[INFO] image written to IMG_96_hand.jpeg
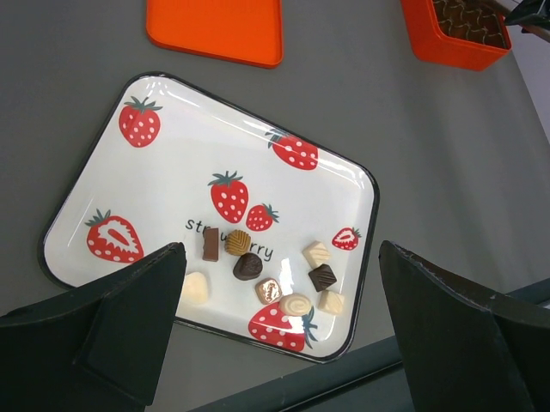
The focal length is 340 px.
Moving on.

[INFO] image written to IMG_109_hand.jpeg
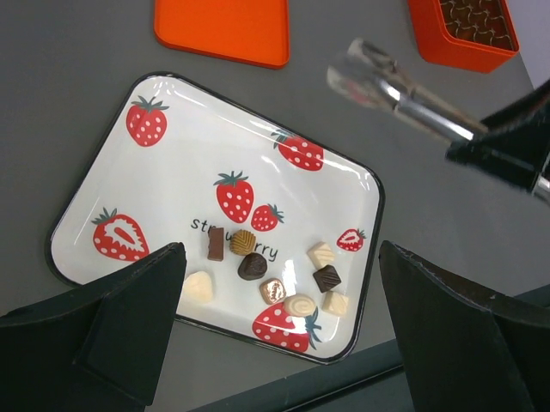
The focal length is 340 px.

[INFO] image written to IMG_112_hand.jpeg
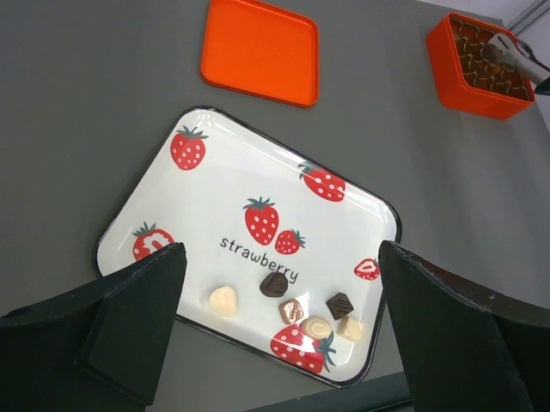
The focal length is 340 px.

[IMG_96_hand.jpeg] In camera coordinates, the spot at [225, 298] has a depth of 37.3 cm.
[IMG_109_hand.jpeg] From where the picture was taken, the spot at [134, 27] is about 41.9 cm away.
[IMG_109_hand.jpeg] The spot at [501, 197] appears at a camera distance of 57.5 cm.
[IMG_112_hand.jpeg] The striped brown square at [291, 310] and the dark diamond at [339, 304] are 6.3 cm apart.
